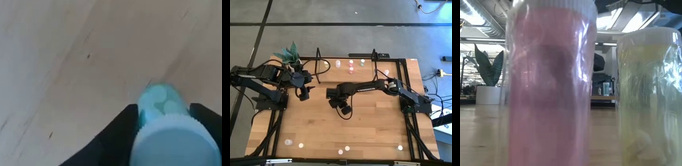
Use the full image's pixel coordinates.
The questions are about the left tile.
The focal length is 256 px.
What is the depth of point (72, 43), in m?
0.124
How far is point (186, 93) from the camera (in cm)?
12.8
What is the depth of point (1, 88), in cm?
12.8
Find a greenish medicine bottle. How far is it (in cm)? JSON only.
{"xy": [172, 147], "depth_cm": 6.8}
